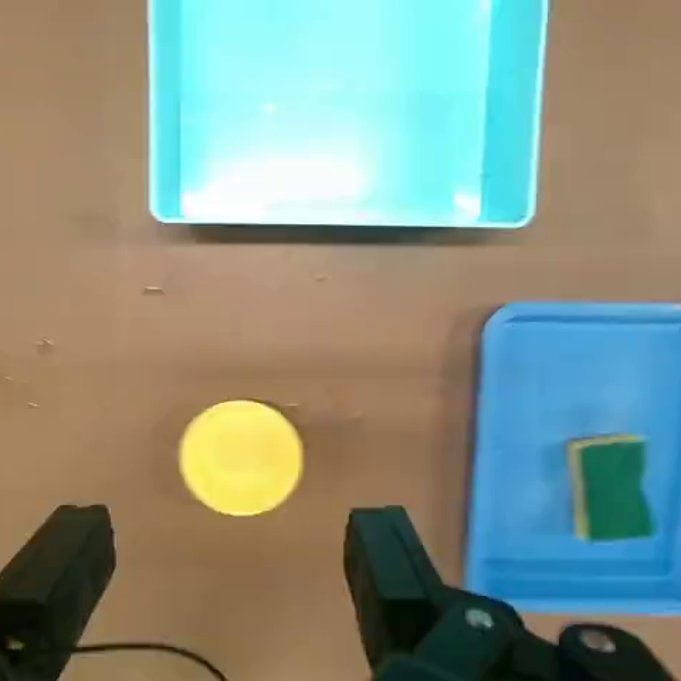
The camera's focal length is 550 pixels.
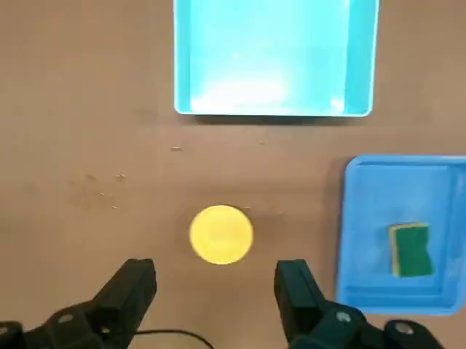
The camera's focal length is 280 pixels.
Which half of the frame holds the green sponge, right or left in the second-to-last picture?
right
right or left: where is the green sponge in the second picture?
right
